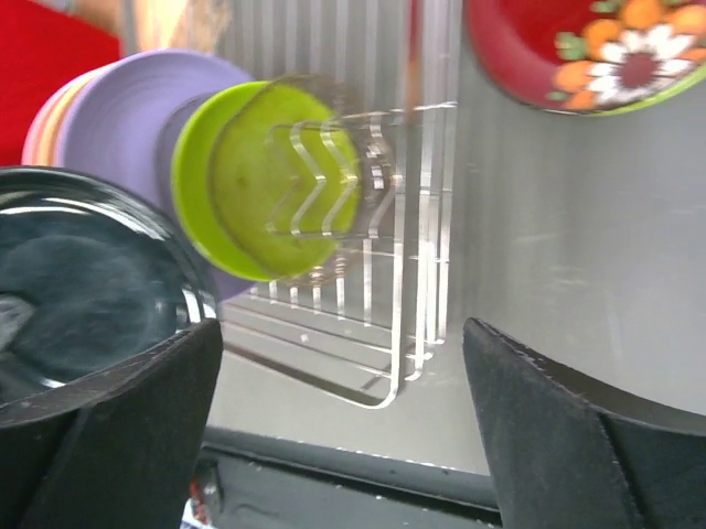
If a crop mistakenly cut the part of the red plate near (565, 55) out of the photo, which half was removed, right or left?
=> right
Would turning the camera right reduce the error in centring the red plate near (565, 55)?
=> yes
